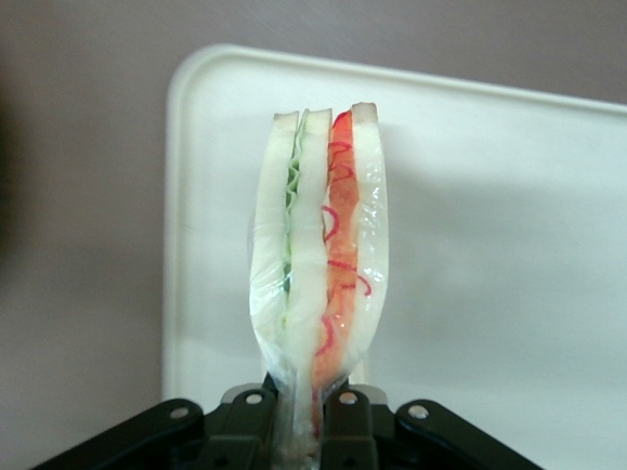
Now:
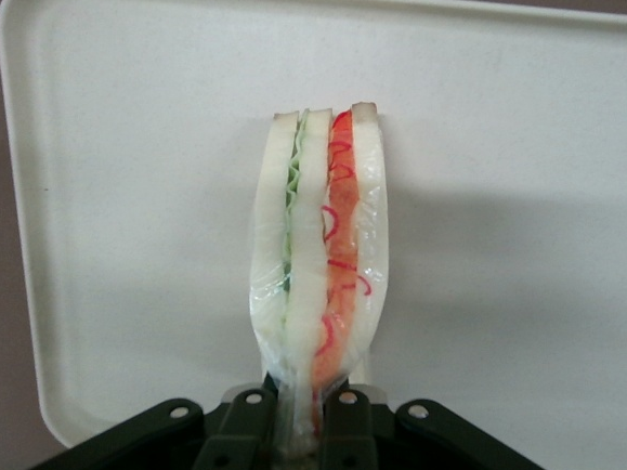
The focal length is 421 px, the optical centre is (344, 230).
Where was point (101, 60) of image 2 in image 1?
[253, 122]
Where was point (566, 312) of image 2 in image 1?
out of view
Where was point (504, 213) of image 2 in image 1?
[584, 268]
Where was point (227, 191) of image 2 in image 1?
hidden
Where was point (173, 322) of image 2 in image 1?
hidden
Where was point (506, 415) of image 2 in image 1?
[566, 433]
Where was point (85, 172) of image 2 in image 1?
[226, 214]
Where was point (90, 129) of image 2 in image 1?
[235, 178]
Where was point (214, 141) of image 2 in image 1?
hidden
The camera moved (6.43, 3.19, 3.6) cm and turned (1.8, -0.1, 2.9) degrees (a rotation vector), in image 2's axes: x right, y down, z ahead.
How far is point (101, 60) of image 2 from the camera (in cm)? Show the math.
Same point in image 1: (253, 122)
Lens distortion: small
Without the rotation = (253, 122) rotated by (-1.8, 0.1, -2.9) degrees = (249, 141)
Shift in x = 249 - 101 = 148 px
Pixels from centre = 249 - 344 = -95 px
Depth = (focal length * move right - pixels from centre * move ahead) / shift = (421 * 6.43 - (-95) * 3.6) / 148 = (2707.03 - (-342)) / 148 = 3049.03 / 148 = 20.6 cm
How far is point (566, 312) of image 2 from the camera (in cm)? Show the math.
Same point in image 1: out of view, so can't triangulate
Depth by eye: about 22.6 cm
